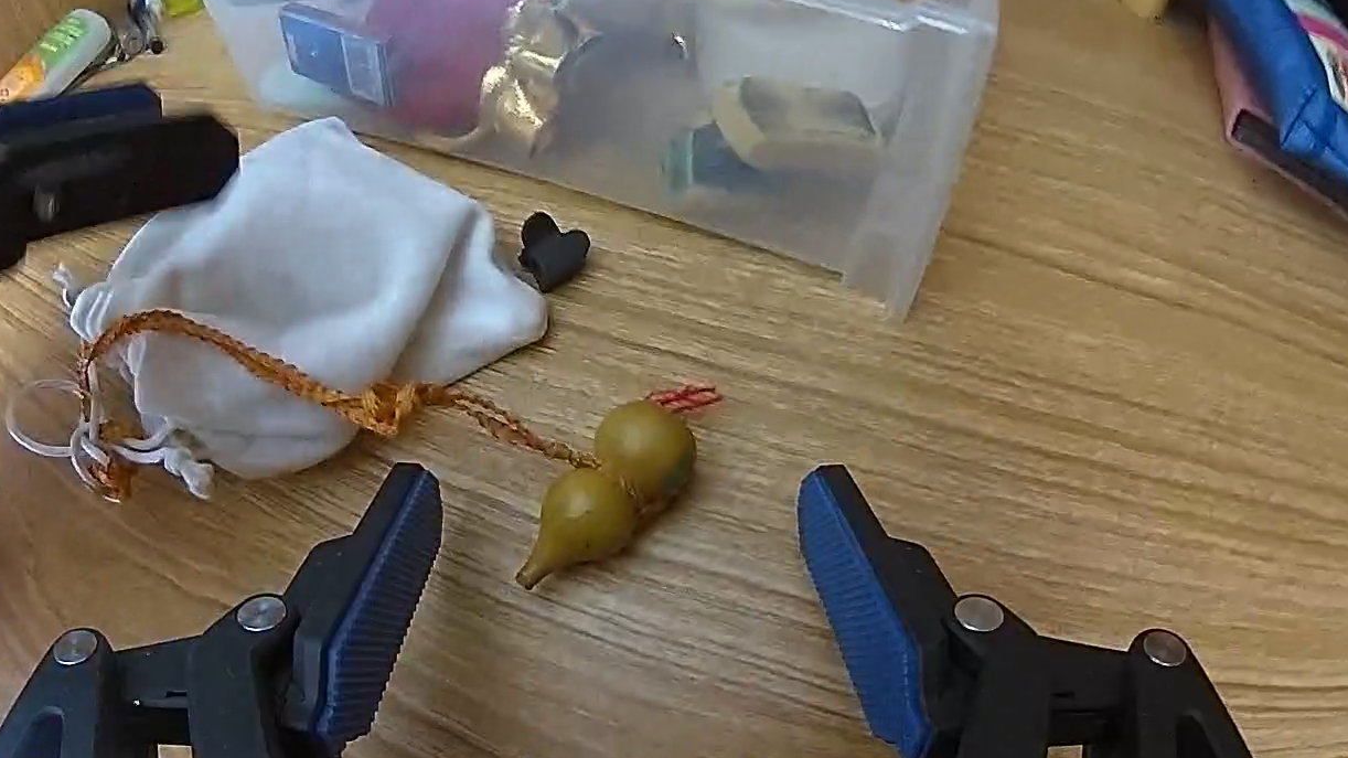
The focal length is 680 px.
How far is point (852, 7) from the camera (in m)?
0.102
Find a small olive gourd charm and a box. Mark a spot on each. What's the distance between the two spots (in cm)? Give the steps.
Small olive gourd charm: at (592, 510), depth: about 11.6 cm
Box: at (586, 72), depth: about 14.8 cm
Difference in the image plane: about 8.9 cm
Depth difference = 14.8 - 11.6 = 3.2 cm
Straight-line distance = sqrt(difference in the image plane^2 + depth difference^2) = sqrt(8.9^2 + 3.2^2) = 9.5 cm
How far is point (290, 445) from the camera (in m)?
0.126
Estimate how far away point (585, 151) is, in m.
0.171
